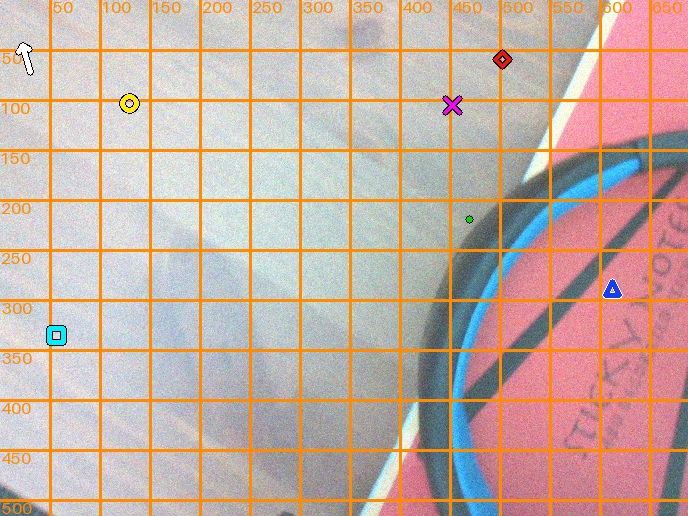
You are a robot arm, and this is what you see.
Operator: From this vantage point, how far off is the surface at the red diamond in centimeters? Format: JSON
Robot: {"result_cm": 19.8}
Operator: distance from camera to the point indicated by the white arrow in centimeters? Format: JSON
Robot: {"result_cm": 19.1}
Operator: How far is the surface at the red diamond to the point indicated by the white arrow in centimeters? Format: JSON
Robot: {"result_cm": 14.2}
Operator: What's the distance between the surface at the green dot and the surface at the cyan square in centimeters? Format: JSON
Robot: {"result_cm": 12.4}
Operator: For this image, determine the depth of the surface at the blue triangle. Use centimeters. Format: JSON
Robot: {"result_cm": 19.1}
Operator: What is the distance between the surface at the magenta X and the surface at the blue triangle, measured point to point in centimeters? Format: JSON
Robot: {"result_cm": 7.1}
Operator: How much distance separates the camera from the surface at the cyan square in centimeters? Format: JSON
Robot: {"result_cm": 18.8}
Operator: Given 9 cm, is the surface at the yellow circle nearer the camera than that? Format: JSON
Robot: {"result": false}
